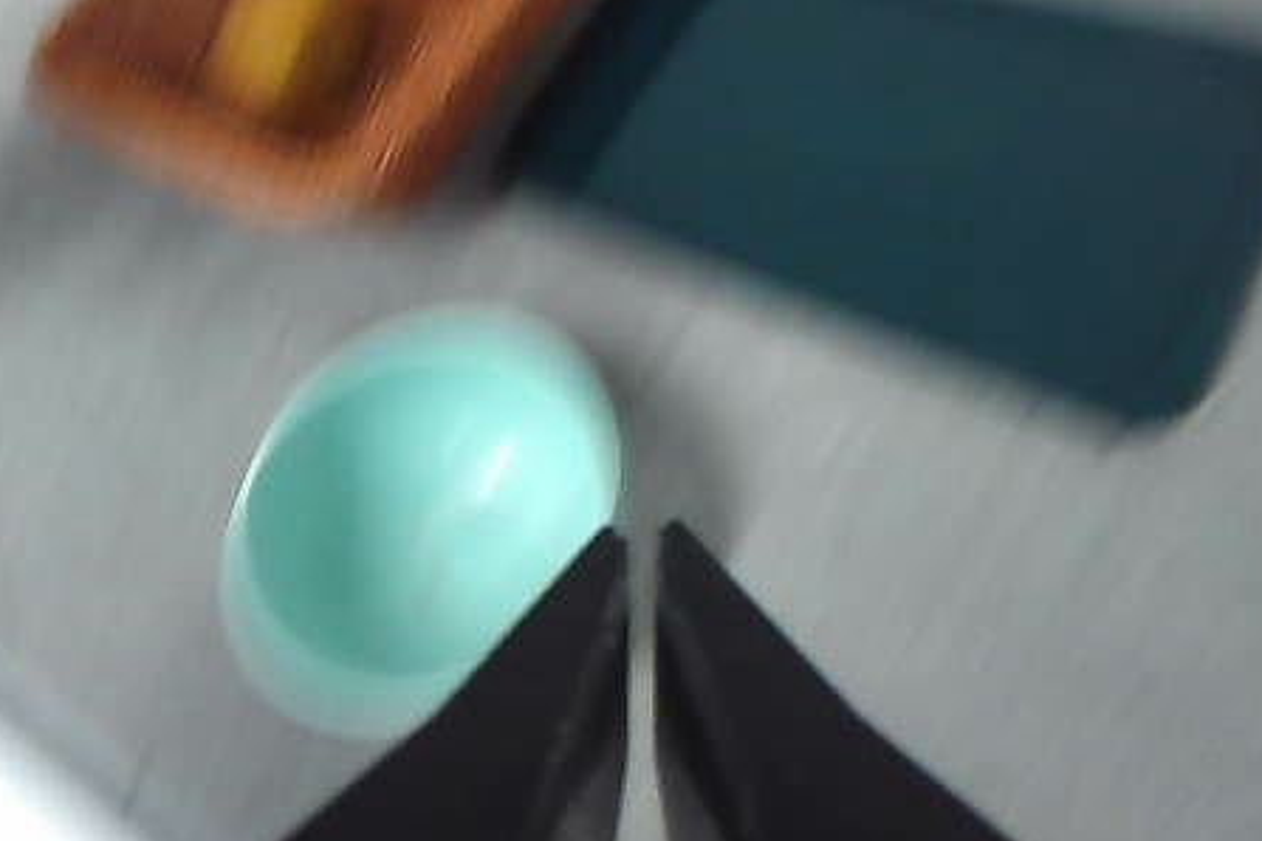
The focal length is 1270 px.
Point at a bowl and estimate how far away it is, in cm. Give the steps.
Position in the image: (433, 475)
Edge pixels: (249, 678), (561, 336)
Size in the image = sqrt((561 - 249)^2 + (678 - 336)^2) = 463 px
Physical size ≈ 15.5 cm
Distance = focal length * physical size / size in the image = 1270 * 15.5 / 463 = 42.5 cm
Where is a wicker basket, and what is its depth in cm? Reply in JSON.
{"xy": [119, 55], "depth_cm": 54.8}
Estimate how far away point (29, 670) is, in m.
0.448
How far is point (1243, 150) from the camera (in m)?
0.420
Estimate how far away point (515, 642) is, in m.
0.097
